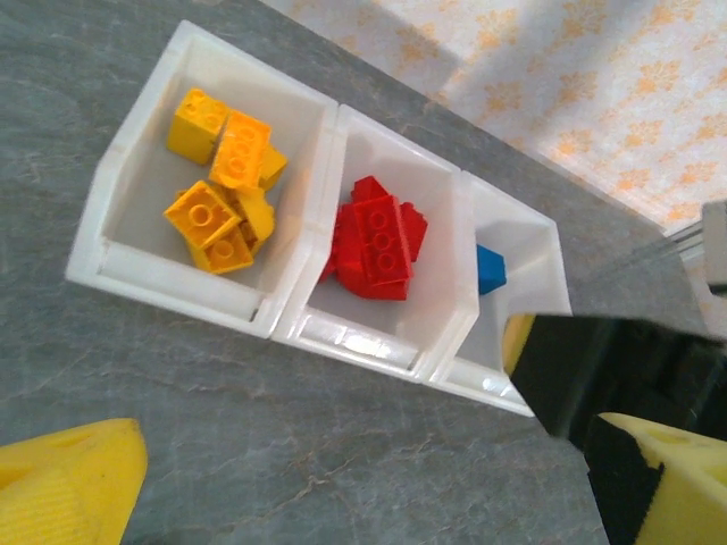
* **finger-to-red lego near (387, 260) gap:** 0.249 m.
* **Image-frame vertical shift to point the gripper at the yellow lego near (200, 116):** Up.
* **fingertips to the white bin near (130, 254) along approach axis:** 0.156 m.
* **distance from camera to the yellow lego near (200, 116):** 0.317 m.
* **the yellow lego near (200, 116) left or right of hand:** Left.
* **the white bin near (130, 254) left-right offset relative to the gripper:** Left: 0.130 m.
